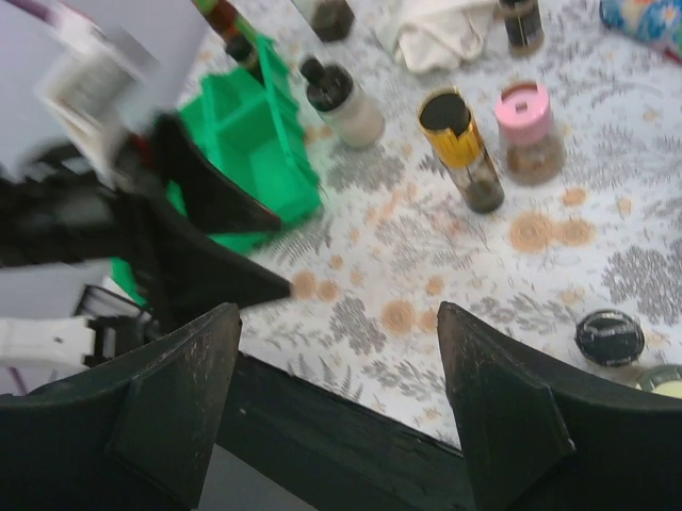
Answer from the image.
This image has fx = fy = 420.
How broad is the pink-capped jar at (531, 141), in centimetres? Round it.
5 cm
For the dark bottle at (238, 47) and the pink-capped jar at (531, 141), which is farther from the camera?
The dark bottle
